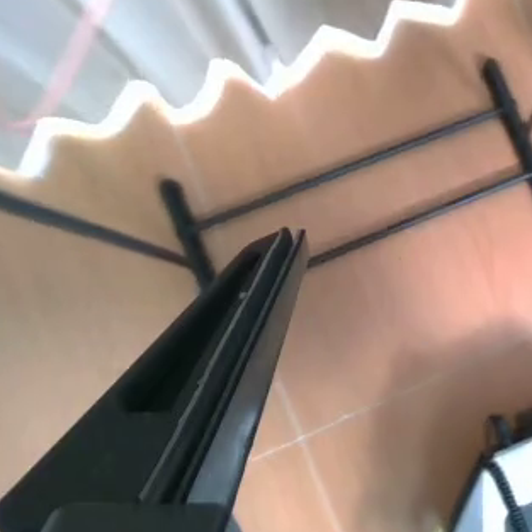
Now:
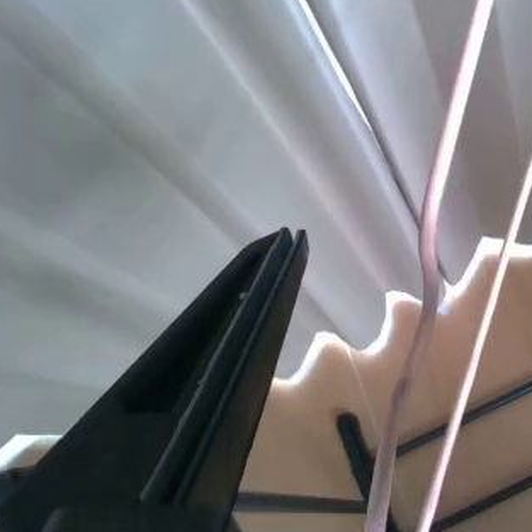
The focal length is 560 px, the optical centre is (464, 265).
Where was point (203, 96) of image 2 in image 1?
out of view
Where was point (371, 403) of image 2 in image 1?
[197, 174]
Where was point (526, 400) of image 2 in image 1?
[349, 178]
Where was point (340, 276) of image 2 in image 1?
[149, 24]
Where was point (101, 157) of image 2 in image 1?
out of view
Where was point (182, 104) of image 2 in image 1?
out of view
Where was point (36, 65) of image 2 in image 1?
out of view
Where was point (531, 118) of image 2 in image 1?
out of view
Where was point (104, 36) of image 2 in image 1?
out of view
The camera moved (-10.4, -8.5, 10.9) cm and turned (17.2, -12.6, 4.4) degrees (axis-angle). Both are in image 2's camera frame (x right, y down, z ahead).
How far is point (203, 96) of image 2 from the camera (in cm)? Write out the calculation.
Same point in image 1: out of view, so can't triangulate
Estimated depth ≈ 60.7 cm
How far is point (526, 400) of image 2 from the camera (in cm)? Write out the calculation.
Same point in image 1: (349, 178)
Lens distortion: small
Without the rotation = (349, 178) rotated by (-17.2, 12.6, -4.4) degrees = (475, 352)
Disparity in x = 475 − 526 = -51 px
Pixels from centre = 475 − 464 = 11 px
Depth = (focal length × move right − pixels from centre × move ahead) ÷ disparity = (560 × (-10.4) − 11 × 10.9) ÷ (-51) = (-5824 − 119.9) ÷ (-51) = -5943.9 ÷ (-51) = 116.5 cm
